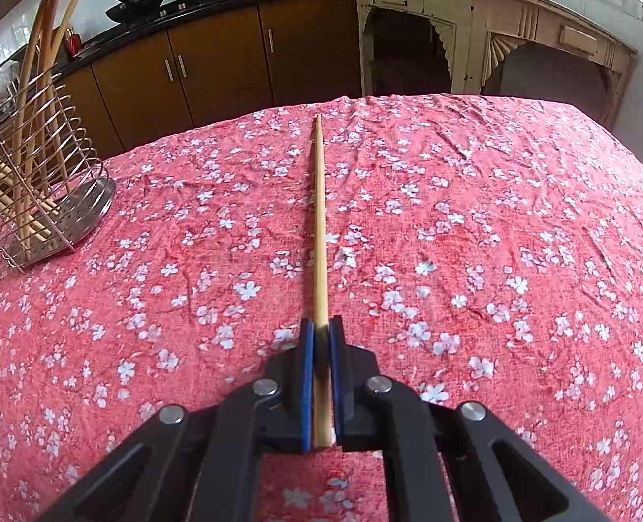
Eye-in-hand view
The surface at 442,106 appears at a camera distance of 0.27 meters.
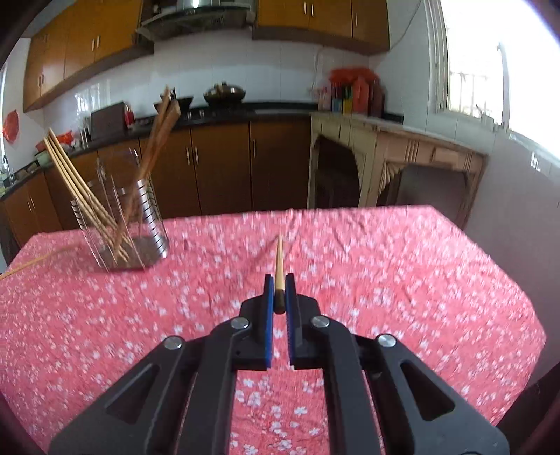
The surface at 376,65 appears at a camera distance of 1.38 meters.
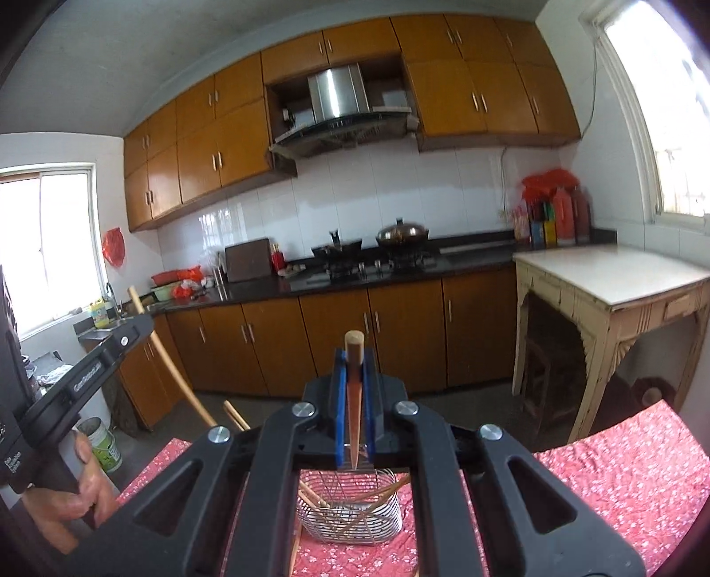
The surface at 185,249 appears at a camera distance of 2.11 meters.
